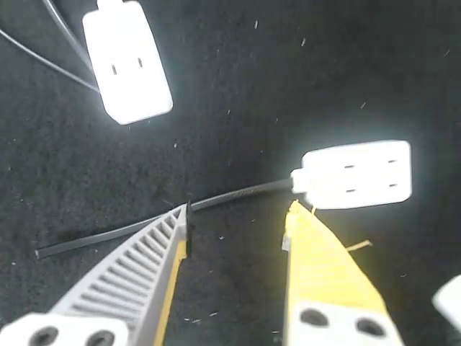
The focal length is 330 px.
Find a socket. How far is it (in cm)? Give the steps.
Pixel: (359, 174)
Endpoints: (291, 183), (411, 169)
Span in pixels = √((411 − 291)² + (183 − 169)²) = 121 px
Real span ≈ 5.9 cm
Distance from the camera = focal length × real span / span in pixels = 330 × 5.9 / 121 = 16.1 cm
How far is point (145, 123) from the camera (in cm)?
17.1
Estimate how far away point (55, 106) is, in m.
0.167
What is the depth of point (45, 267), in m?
0.167
